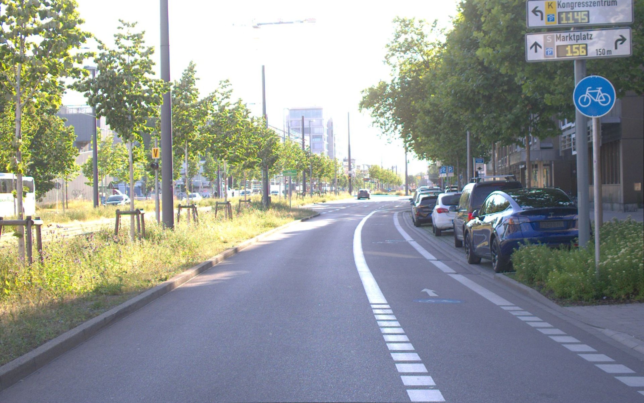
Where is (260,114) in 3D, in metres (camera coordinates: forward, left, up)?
(59.38, 3.07, 4.28)

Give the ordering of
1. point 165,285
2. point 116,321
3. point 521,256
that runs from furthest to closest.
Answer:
point 521,256 → point 165,285 → point 116,321

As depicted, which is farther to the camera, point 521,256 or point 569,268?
point 521,256

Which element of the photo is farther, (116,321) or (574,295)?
(574,295)

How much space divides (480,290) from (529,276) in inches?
50.4

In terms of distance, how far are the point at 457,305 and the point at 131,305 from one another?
4538mm

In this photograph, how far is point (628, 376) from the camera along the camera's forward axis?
373 inches

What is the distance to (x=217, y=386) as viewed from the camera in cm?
882

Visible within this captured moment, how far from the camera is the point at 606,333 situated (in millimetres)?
12696

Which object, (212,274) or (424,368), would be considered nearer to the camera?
(424,368)

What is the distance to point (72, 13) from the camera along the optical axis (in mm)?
17010

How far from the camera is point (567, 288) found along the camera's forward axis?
1657 centimetres

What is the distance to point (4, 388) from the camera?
8511mm

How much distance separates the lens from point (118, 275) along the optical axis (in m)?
18.7

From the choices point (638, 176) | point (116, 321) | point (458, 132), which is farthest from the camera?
point (458, 132)

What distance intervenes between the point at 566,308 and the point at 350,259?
11.6 m

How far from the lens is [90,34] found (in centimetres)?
1730

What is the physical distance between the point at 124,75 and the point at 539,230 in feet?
34.1

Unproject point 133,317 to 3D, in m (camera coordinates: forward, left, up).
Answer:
(13.61, 2.21, -1.41)

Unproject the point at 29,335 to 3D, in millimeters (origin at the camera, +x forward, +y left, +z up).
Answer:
(10968, 2768, -1308)

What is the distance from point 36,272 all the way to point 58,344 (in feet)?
20.1

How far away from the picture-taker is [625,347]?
11422 mm

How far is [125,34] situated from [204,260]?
674 cm
